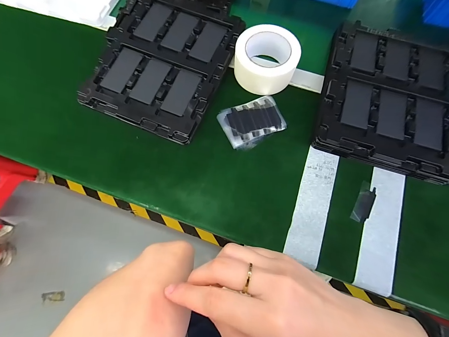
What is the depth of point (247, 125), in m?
0.371
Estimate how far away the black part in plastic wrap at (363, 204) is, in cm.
33.8
